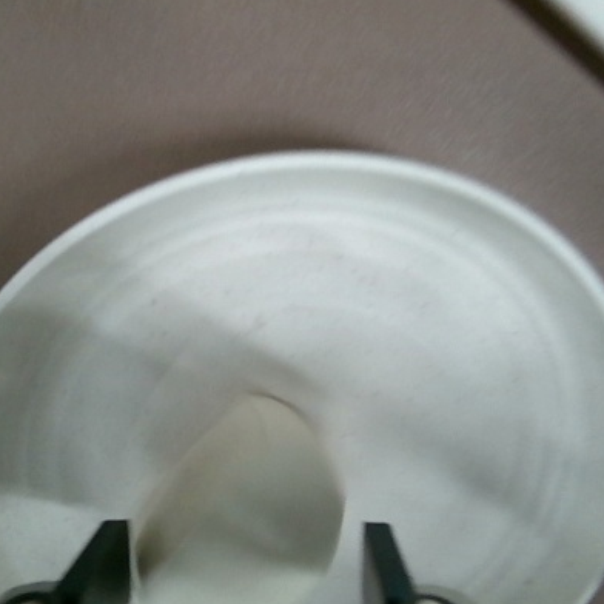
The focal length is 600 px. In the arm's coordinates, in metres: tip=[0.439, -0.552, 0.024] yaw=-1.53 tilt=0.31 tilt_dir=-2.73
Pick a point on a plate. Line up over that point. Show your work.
Plate: pixel (478, 356)
Spot straight below the gripper: (244, 572)
Gap right in the image ≈ 0.069 m
Gap up in the image ≈ 0.052 m
Image right, in the arm's axes = (cos(yaw), sin(yaw)) = (cos(-1.53), sin(-1.53)) = (0.041, -0.999)
Image up, in the arm's axes = (-sin(yaw), cos(yaw)) = (0.999, 0.041)
Move = gap right * image right + gap up * image up = 0.069 * (0.041, -0.999) + 0.052 * (0.999, 0.041) = (0.055, -0.067) m
New position = tip + move = (0.439, -0.552) + (0.055, -0.067) = (0.494, -0.619) m
Distance to move = sqrt(0.055^2 + (-0.067)^2) = 0.087 m
Lined up before the move (within 0.02 m)? 0.087 >= 0.02, so no
